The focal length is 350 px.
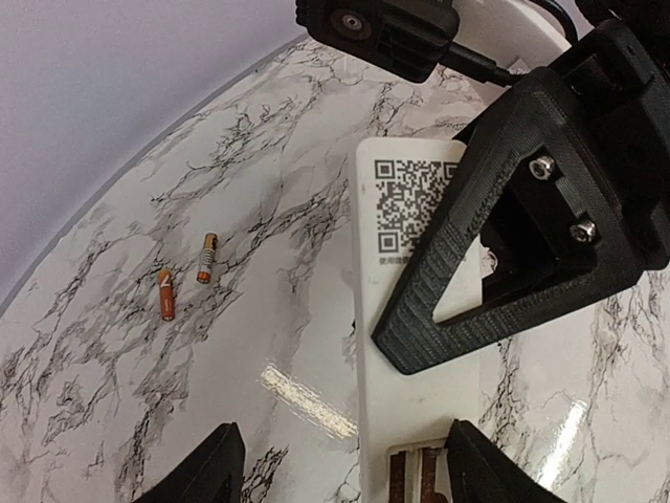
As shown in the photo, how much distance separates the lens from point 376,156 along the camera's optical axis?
93 mm

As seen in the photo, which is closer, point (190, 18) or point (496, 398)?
point (496, 398)

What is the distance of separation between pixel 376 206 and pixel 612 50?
7.7cm

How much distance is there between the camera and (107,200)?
325 mm

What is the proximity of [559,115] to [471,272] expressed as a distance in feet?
0.161

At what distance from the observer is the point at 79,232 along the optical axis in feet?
1.004

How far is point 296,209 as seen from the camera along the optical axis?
30.3 cm

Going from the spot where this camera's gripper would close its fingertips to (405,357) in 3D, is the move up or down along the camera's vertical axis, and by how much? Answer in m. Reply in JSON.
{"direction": "up", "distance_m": 0.028}

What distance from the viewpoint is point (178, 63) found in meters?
0.366

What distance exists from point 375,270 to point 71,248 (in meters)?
0.355

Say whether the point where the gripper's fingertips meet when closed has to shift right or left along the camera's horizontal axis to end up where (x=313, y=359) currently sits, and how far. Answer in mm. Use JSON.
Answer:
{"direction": "left", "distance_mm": 20}

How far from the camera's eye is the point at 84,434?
20.6cm

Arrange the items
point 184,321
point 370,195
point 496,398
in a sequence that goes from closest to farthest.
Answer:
point 370,195, point 496,398, point 184,321

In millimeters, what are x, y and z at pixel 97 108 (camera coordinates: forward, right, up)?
(307, -273, 168)

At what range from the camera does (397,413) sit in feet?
0.303

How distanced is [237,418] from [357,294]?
17.5cm

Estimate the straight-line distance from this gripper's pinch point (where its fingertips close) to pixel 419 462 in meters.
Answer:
0.024

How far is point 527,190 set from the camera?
8.8 centimetres

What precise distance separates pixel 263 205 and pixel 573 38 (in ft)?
0.876

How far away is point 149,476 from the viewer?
194mm

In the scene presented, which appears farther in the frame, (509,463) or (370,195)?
(370,195)

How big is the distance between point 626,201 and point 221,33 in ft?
1.609

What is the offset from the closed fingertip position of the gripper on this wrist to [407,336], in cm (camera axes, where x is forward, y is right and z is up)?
(-0.6, 1.6, 3.3)

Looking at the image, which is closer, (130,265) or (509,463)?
(509,463)

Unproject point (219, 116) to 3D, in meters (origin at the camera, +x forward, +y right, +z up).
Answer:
(0.380, -0.145, 0.168)

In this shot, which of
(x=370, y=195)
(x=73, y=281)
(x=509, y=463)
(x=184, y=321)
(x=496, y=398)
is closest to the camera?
(x=509, y=463)

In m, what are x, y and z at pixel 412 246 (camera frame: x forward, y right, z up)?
(0.093, 0.019, 0.003)
